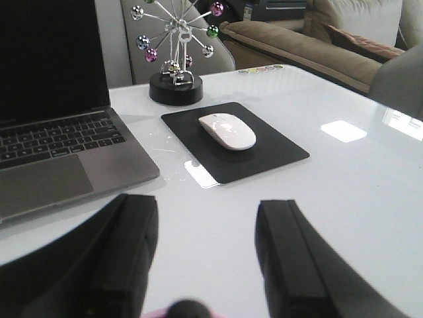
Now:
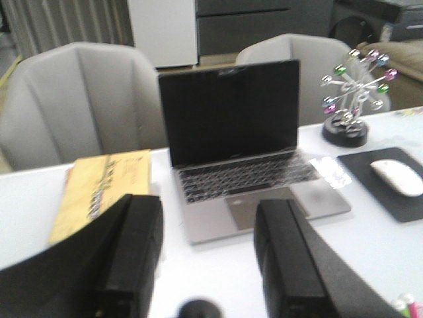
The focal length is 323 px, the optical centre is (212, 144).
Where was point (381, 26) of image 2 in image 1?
[243, 7]
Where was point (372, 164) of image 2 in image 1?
[200, 119]
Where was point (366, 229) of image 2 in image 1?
[176, 198]
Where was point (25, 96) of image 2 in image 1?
out of view
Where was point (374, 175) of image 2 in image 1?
[200, 131]
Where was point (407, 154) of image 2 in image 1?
[246, 108]
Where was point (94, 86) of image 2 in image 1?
out of view
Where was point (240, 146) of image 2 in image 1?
[13, 106]
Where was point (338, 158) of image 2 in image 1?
[162, 117]
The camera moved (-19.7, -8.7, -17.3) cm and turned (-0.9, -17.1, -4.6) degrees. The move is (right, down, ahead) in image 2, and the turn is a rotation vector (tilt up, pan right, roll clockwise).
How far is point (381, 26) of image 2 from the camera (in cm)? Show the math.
In image 1: (243, 7)
Lens distortion: small
With the camera's turn undone = (243, 7) rotated by (0.9, 17.1, 4.6) degrees = (360, -4)
Parallax in y = -4 - 26 = -30 px
Pixels from centre = -4 - 144 = -148 px
Depth = (focal length · move down - pixels from centre · move ahead) / parallax = (323 · (-8.7) - (-148) · (-17.3)) / (-30) = (-2810.1 - 2560.4) / (-30) = -5370.5 / (-30) = 179.0 cm
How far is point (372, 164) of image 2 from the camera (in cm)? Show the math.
In image 1: (200, 119)
Lens distortion: small
With the camera's turn undone = (200, 119) rotated by (0.9, 17.1, 4.6) degrees = (301, 116)
Parallax in x = 301 - 372 = -71 px
Pixels from centre = 301 - 212 = 89 px
Depth = (focal length · move right - pixels from centre · move ahead) / parallax = (323 · (-19.7) - 89 · (-17.3)) / (-71) = (-6363.1 - (-1539.7)) / (-71) = -4823.4 / (-71) = 67.9 cm
